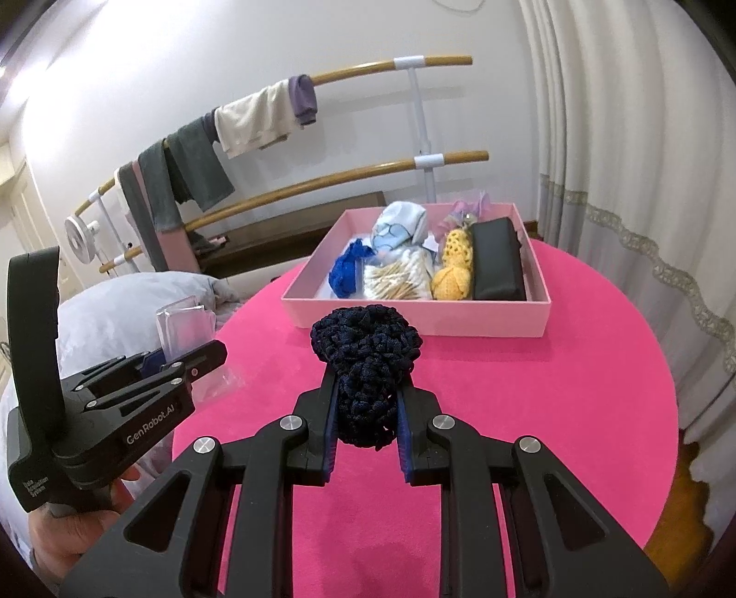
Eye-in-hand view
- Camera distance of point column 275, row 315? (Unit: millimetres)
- about 369 mm
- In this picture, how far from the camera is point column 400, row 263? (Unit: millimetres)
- about 321 mm
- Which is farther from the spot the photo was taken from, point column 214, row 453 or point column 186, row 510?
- point column 214, row 453
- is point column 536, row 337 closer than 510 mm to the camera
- yes
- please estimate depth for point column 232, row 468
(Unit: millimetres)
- about 61 mm
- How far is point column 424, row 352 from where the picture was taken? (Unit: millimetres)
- about 279 mm
